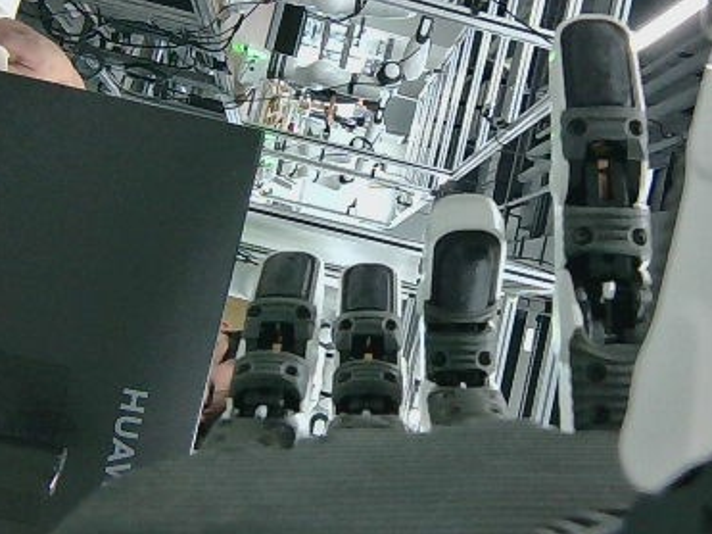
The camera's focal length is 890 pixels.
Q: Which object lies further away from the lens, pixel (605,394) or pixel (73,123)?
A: pixel (73,123)
